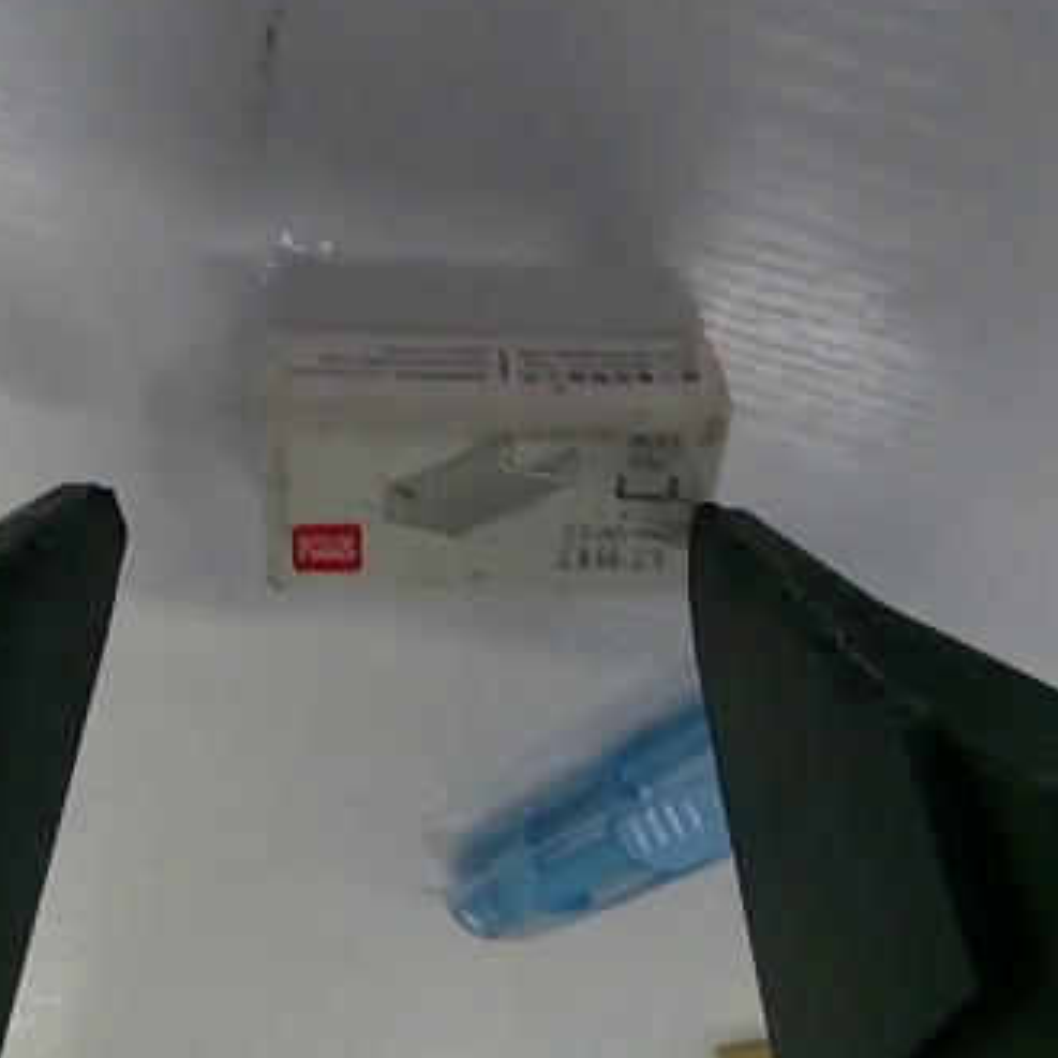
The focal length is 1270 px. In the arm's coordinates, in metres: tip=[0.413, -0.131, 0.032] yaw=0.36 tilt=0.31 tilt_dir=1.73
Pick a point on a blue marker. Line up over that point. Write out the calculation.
Blue marker: pixel (628, 821)
Going straight down, the gripper lands at: (395, 515)
Offset right in the image ≈ 0.034 m
Offset up in the image ≈ -0.067 m
Image right, in the arm's axes = (cos(yaw), sin(yaw)) = (cos(0.36), sin(0.36)) = (0.936, 0.352)
Image up, in the arm's axes = (-sin(yaw), cos(yaw)) = (-0.352, 0.936)
Move = offset right × image right + offset up × image up = 0.034 × (0.936, 0.352) + (-0.067) × (-0.352, 0.936) = (0.055, -0.051) m
New position = tip + move = (0.413, -0.131) + (0.055, -0.051) = (0.468, -0.182) m
Length of the move = √(0.055² + (-0.051)²) = 0.075 m
Already lined up (within 0.02 m)? 0.075 ≥ 0.02, so no
